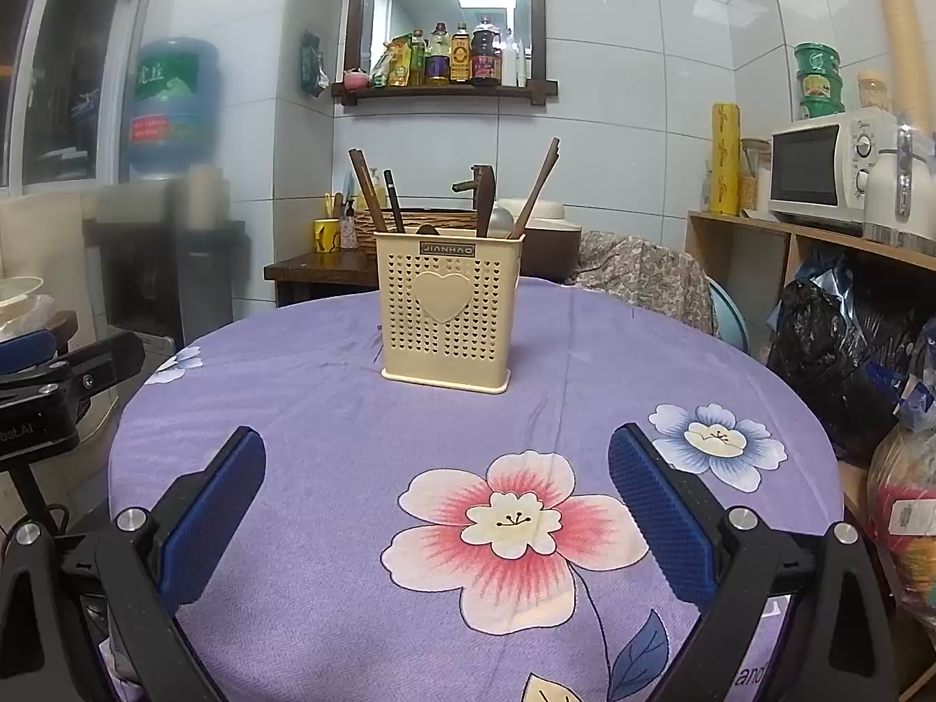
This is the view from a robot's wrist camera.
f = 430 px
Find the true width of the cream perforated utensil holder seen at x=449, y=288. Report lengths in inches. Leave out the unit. 5.2
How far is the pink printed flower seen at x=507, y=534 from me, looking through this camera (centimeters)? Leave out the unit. 23.6
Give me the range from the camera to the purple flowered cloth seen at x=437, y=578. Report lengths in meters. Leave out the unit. 0.202
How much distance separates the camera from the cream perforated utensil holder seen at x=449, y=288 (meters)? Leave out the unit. 0.405
